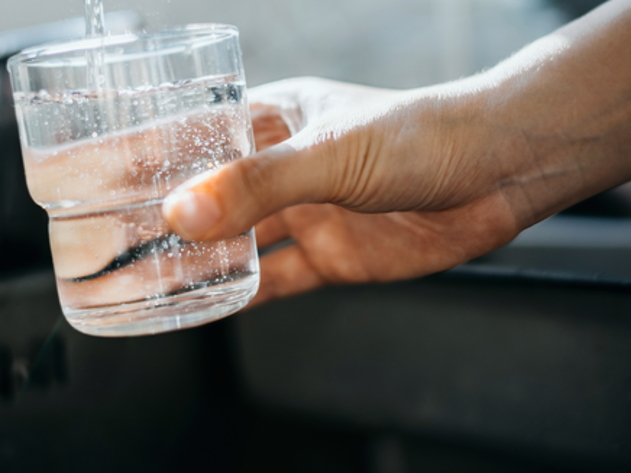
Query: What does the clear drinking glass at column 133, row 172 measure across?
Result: 76 mm
